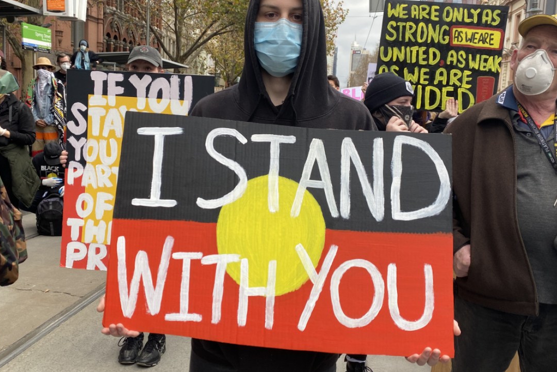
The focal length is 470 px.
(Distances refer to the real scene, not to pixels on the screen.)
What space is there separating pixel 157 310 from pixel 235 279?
0.82ft

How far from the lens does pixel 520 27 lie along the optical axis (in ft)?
6.93

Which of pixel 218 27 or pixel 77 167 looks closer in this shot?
pixel 77 167

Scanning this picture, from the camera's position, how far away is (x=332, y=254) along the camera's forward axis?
4.66 ft

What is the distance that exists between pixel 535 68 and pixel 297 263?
131 centimetres

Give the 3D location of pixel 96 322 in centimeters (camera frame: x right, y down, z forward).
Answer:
(-139, 104, 361)

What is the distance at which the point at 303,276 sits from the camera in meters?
1.41

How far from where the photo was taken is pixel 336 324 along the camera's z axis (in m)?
1.40

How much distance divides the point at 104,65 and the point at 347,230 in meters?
16.4

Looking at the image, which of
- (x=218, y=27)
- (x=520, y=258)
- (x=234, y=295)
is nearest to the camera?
(x=234, y=295)

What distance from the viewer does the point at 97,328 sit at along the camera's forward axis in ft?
11.5

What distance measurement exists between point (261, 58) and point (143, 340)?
7.93 ft

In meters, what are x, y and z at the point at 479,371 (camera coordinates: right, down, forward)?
(0.84, 0.78, 2.02)

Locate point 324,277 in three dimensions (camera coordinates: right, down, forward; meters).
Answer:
(0.13, 0.27, 1.41)

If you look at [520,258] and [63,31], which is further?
[63,31]

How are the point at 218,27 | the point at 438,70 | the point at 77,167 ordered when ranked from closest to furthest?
the point at 77,167 → the point at 438,70 → the point at 218,27

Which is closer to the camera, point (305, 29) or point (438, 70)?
point (305, 29)

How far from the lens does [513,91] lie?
6.66 feet

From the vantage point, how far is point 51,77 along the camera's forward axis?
21.9ft

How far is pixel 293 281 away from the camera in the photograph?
4.61 feet

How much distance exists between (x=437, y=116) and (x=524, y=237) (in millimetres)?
2725

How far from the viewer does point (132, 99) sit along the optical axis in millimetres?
2926

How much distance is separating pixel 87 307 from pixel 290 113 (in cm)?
301
